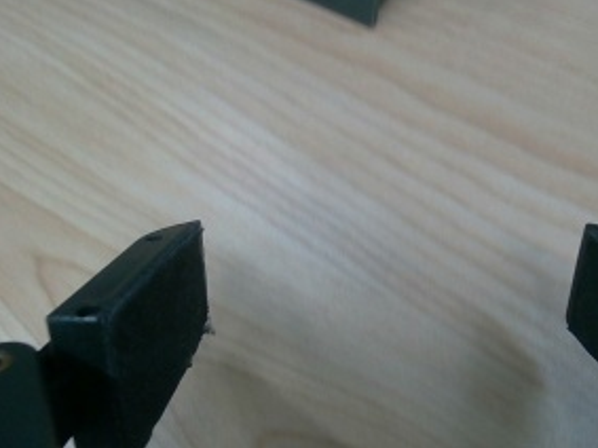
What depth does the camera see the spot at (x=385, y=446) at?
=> 9.9 centimeters
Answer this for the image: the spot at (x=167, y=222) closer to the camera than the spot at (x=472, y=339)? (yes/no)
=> No
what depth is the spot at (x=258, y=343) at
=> 11.3 centimeters
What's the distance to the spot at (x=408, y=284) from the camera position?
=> 11.8 centimeters
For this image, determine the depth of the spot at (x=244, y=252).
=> 12.6 centimeters
